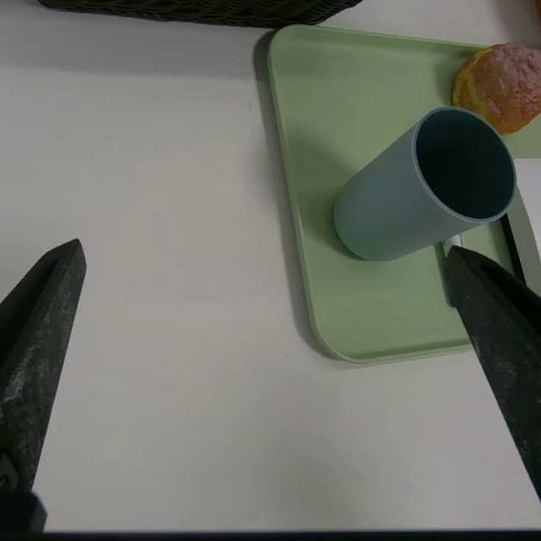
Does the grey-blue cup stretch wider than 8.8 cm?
no

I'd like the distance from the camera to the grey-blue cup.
approximately 26.6 cm

